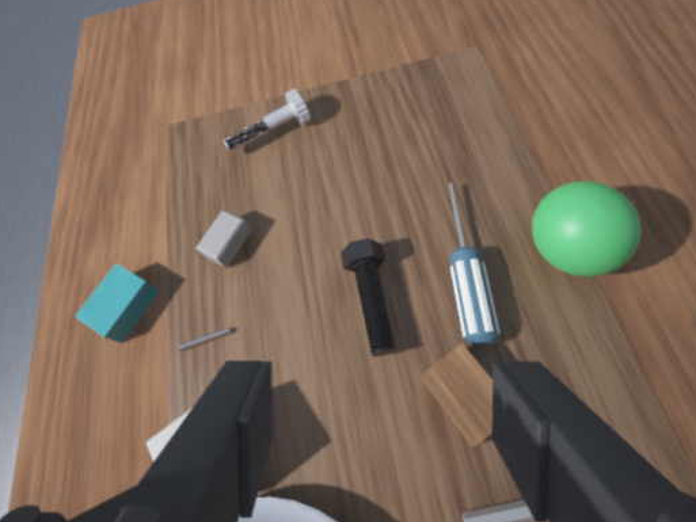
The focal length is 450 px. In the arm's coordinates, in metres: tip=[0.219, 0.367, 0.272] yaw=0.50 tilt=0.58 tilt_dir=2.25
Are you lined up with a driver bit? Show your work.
Driver bit: pixel (499, 514)
Spot straight below the gripper: (399, 426)
Offset right in the picture ≈ 0.048 m
Offset up in the picture ≈ -0.040 m
Picture right, in the arm's axes = (cos(yaw), sin(yaw)) = (cos(0.50), sin(0.50)) = (0.878, 0.479)
Picture up, in the arm's axes = (-sin(yaw), cos(yaw)) = (-0.479, 0.878)
Move = offset right × picture right + offset up × picture up = 0.048 × (0.878, 0.479) + (-0.040) × (-0.479, 0.878) = (0.061, -0.012) m
Target = tip + move = (0.219, 0.367) + (0.061, -0.012) = (0.280, 0.355) m
Length of the move = √(0.061² + (-0.012)²) = 0.062 m
Lined up (within 0.02 m)? 0.062 ≥ 0.02, so no
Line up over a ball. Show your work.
Ball: pixel (586, 228)
Spot straight below the gripper: (399, 426)
Offset right in the picture ≈ 0.109 m
Offset up in the picture ≈ 0.095 m
Picture right, in the arm's axes = (cos(yaw), sin(yaw)) = (cos(0.50), sin(0.50)) = (0.878, 0.479)
Picture up, in the arm's axes = (-sin(yaw), cos(yaw)) = (-0.479, 0.878)
Move = offset right × picture right + offset up × picture up = 0.109 × (0.878, 0.479) + 0.095 × (-0.479, 0.878) = (0.050, 0.136) m
Target = tip + move = (0.219, 0.367) + (0.050, 0.136) = (0.269, 0.503) m
Length of the move = √(0.050² + 0.136²) = 0.145 m
Lined up already (within 0.02 m)? 0.145 ≥ 0.02, so no
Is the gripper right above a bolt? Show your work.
Bolt: pixel (371, 292)
Spot straight below the gripper: (399, 426)
Offset right in the picture ≈ -0.012 m
Offset up in the picture ≈ 0.074 m
Picture right, in the arm's axes = (cos(yaw), sin(yaw)) = (cos(0.50), sin(0.50)) = (0.878, 0.479)
Picture up, in the arm's axes = (-sin(yaw), cos(yaw)) = (-0.479, 0.878)
Move = offset right × picture right + offset up × picture up = -0.012 × (0.878, 0.479) + 0.074 × (-0.479, 0.878) = (-0.046, 0.059) m
Target = tip + move = (0.219, 0.367) + (-0.046, 0.059) = (0.173, 0.426) m
Length of the move = √((-0.046)² + 0.059²) = 0.075 m
Lined up (within 0.02 m)? 0.075 ≥ 0.02, so no
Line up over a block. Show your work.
Block: pixel (463, 393)
Spot straight below the gripper: (399, 426)
Offset right in the picture ≈ 0.035 m
Offset up in the picture ≈ 0.015 m
Picture right, in the arm's axes = (cos(yaw), sin(yaw)) = (cos(0.50), sin(0.50)) = (0.878, 0.479)
Picture up, in the arm's axes = (-sin(yaw), cos(yaw)) = (-0.479, 0.878)
Move = offset right × picture right + offset up × picture up = 0.035 × (0.878, 0.479) + 0.015 × (-0.479, 0.878) = (0.024, 0.030) m
Target = tip + move = (0.219, 0.367) + (0.024, 0.030) = (0.243, 0.397) m
Length of the move = √(0.024² + 0.030²) = 0.038 m
Lined up already (within 0.02 m)? 0.038 ≥ 0.02, so no
